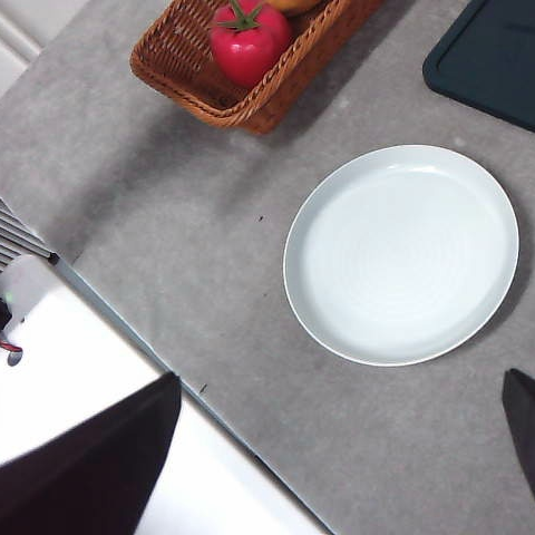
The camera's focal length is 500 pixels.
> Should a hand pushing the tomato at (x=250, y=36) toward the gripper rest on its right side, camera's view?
no
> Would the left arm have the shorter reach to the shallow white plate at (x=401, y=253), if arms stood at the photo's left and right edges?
no
